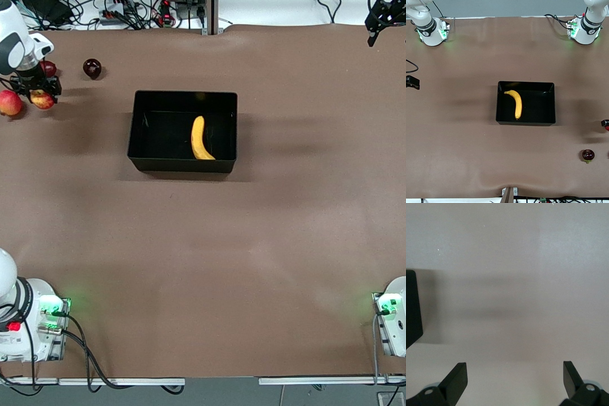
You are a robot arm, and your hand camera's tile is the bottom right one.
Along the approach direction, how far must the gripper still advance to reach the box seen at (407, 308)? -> 30.5 centimetres.
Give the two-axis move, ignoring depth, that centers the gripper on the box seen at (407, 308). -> 32.6 centimetres to the left and 1.5 centimetres up.
